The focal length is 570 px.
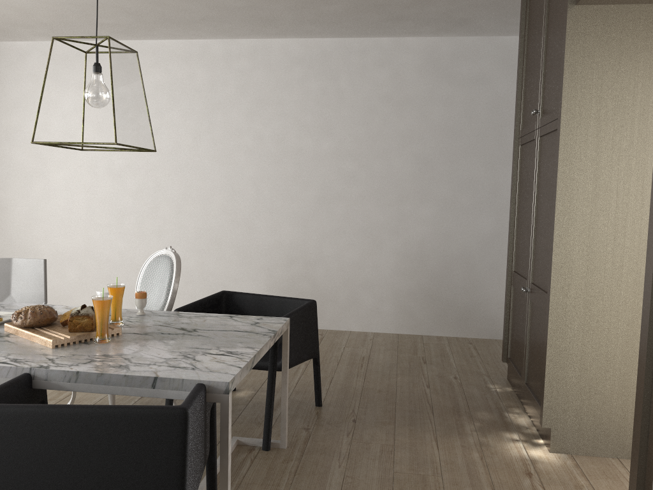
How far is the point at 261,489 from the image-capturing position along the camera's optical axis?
7.04 feet

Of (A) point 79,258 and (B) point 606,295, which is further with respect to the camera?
(A) point 79,258

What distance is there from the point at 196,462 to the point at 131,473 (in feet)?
0.61

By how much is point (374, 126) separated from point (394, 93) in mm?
296

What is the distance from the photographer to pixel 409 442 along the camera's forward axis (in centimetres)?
259

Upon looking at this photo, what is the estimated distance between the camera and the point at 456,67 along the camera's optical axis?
14.5ft

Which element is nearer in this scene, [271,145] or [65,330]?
[65,330]

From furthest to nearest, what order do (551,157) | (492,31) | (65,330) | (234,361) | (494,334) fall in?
1. (494,334)
2. (492,31)
3. (551,157)
4. (65,330)
5. (234,361)

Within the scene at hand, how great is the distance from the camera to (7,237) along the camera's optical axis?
505 centimetres

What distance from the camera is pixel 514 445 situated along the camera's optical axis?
2595 mm

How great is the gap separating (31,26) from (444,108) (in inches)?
130

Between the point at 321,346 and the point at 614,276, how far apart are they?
2264 mm

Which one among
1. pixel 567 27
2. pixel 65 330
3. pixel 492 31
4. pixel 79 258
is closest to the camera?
pixel 65 330

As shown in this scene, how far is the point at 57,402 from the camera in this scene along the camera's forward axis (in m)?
2.96

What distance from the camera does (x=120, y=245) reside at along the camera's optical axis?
4917 millimetres

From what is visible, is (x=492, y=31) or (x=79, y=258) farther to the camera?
(x=79, y=258)

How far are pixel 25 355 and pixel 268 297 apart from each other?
131cm

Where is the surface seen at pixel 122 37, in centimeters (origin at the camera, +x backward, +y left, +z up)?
(-469, 169, 172)

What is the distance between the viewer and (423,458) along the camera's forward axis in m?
2.44

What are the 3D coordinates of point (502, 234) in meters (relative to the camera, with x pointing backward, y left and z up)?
(-4.47, -1.40, 0.08)

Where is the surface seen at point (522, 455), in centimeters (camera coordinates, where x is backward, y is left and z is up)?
(-249, -86, -93)

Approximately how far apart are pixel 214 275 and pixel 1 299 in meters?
1.97

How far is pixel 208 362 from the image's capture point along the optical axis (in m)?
1.79
